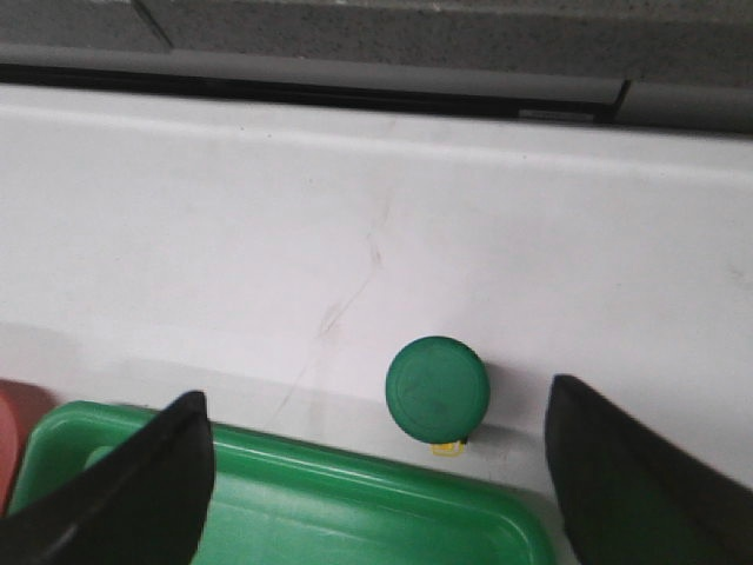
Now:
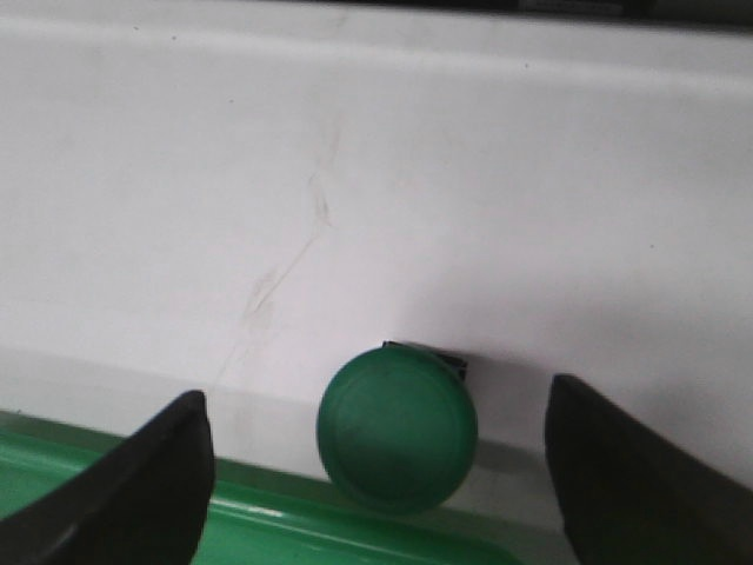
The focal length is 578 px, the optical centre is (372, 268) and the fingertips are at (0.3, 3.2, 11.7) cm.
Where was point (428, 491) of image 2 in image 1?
[457, 426]
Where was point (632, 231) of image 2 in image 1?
[604, 273]
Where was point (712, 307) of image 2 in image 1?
[664, 329]
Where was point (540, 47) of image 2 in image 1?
[535, 144]
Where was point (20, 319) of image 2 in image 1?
[150, 337]
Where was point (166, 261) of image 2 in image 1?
[260, 295]
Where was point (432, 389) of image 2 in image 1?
[461, 361]
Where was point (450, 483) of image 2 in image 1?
[471, 423]
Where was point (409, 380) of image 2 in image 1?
[445, 356]
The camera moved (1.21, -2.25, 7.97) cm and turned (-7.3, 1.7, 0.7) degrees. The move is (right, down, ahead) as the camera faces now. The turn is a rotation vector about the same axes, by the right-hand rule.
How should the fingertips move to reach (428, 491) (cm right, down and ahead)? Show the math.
In image 1: (457, 426)
Lens distortion: small
With the camera's turn undone = (457, 426) rotated by (7.3, -1.7, -0.7) degrees = (439, 348)
Shift in y = 348 - 491 = -143 px
Pixels from centre = 348 - 268 = 80 px
Depth = (focal length * move down - pixels from centre * move ahead) / shift = (578 * (-2.25) - 80 * 7.97) / (-143) = (-1300.5 - 637.6) / (-143) = -1938.1 / (-143) = 13.6 cm
Right of the camera = (x - centre x) * depth / focal length = (428 - 372) * 13.6 / 578 = 1.3 cm
Down from the camera = (y - centre y) * depth / focal length = (491 - 268) * 13.6 / 578 = 5.2 cm
From the fingertips = (right, down, depth) - fingertips = (1.3, 5.2, 13.6) - (0.3, 3.2, 11.7) = (1.0, 2.0, 1.9) cm
Between the fingers? no
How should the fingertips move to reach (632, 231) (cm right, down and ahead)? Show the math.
In image 1: (604, 273)
Lens distortion: small
With the camera's turn undone = (604, 273) rotated by (7.3, -1.7, -0.7) degrees = (586, 197)
Shift in x = 586 - 632 = -46 px
Pixels from centre = 586 - 372 = 214 px
Depth = (focal length * move right - pixels from centre * move ahead) / shift = (578 * 1.21 - 214 * 7.97) / (-46) = (699.38 - 1705.58) / (-46) = -1006.2 / (-46) = 21.9 cm
Right of the camera = (x - centre x) * depth / focal length = (632 - 372) * 21.9 / 578 = 9.9 cm
Down from the camera = (y - centre y) * depth / focal length = (231 - 268) * 21.9 / 578 = -1.4 cm
From the fingertips = (right, down, depth) - fingertips = (9.9, -1.4, 21.9) - (0.3, 3.2, 11.7) = (9.6, -4.6, 10.2) cm
Between the fingers? no
